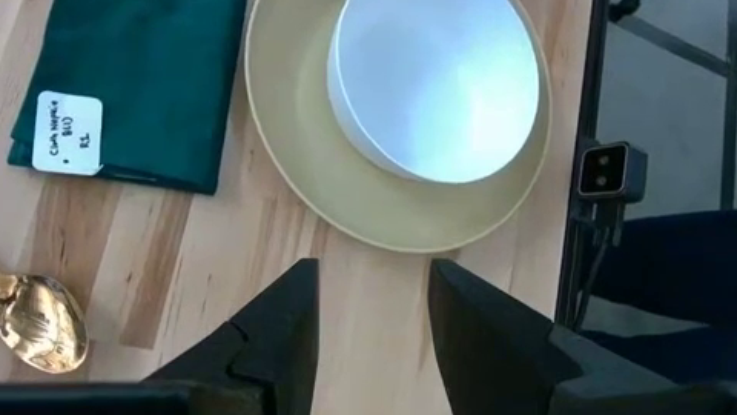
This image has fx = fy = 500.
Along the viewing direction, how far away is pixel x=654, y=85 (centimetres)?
182.8
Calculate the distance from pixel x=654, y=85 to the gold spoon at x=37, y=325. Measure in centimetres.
203.7
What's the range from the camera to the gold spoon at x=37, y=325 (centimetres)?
26.9
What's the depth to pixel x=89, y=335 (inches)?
11.6
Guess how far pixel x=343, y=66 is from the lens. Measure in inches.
14.4
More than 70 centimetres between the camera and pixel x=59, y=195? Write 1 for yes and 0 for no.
0
